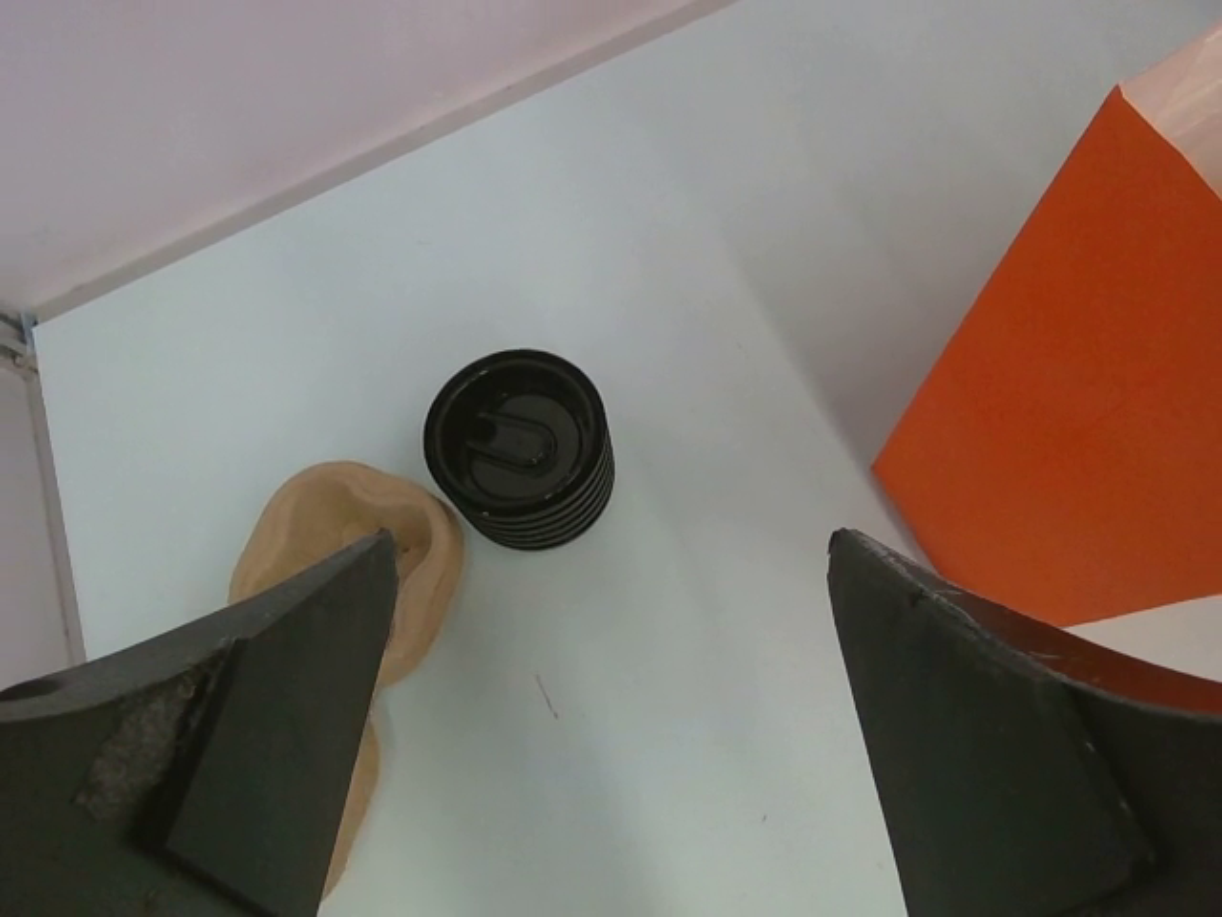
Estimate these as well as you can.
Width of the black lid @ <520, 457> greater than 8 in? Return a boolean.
False

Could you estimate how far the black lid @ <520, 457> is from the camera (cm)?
37.5 cm.

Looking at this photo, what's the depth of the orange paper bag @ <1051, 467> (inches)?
9.9 in.

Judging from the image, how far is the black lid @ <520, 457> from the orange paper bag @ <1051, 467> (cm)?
23.2 cm.

